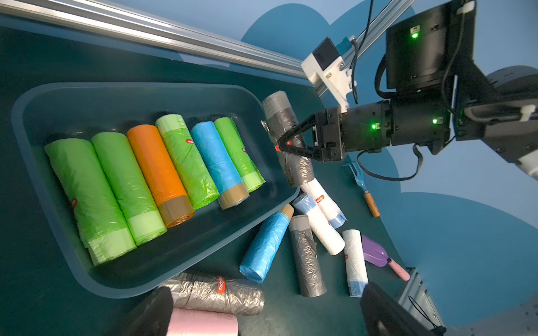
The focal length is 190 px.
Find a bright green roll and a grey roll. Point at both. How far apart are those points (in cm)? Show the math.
Bright green roll: pixel (200, 188), depth ≈ 28.0 cm
Grey roll: pixel (312, 287), depth ≈ 35.2 cm
Offset across the image ≈ 25.6 cm
Depth offset = 35.2 - 28.0 = 7.2 cm
Total distance = sqrt(offset across the image^2 + depth offset^2) = sqrt(25.6^2 + 7.2^2) = 26.6 cm
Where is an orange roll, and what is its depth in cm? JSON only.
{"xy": [165, 184], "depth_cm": 26.3}
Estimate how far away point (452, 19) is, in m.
0.163
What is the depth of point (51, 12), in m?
0.245
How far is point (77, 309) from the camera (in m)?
0.209
